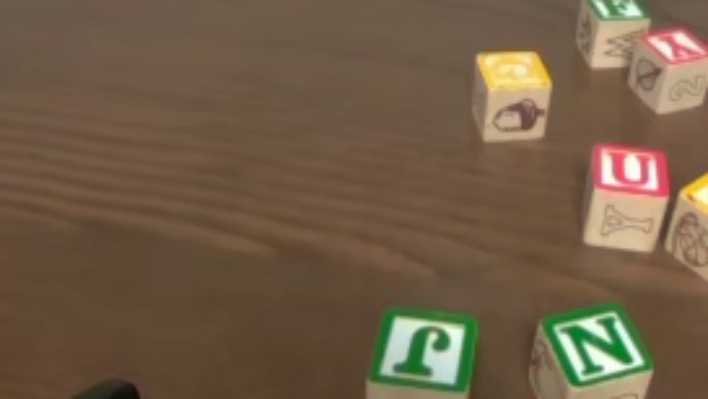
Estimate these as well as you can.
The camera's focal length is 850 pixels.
Operator: Need depth of pixel (123, 319) from the camera. I need it in cm. Answer in a sentence.
Robot: It's roughly 31.7 centimeters from the lens.
Operator: Find the depth of pixel (483, 239). I need it in cm. Tell me briefly.
Robot: Roughly 34.0 centimeters.
Operator: Depth comparison between pixel (79, 361) and pixel (504, 63): which is farther? Answer in a sentence.
Robot: Pixel (504, 63) is the more distant one.
Operator: Find the depth of pixel (377, 198). I need it in cm. Answer in a sentence.
Robot: That's 36.1 centimeters.
Operator: Estimate the camera's range to pixel (203, 239). I need it in cm. Answer in a sentence.
Robot: It's roughly 34.6 centimeters from the lens.
